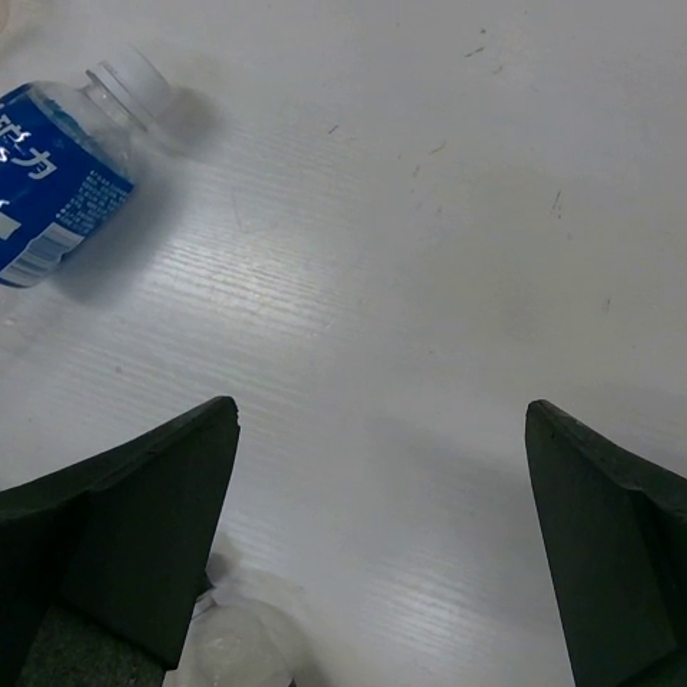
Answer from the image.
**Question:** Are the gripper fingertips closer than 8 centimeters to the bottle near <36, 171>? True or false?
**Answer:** false

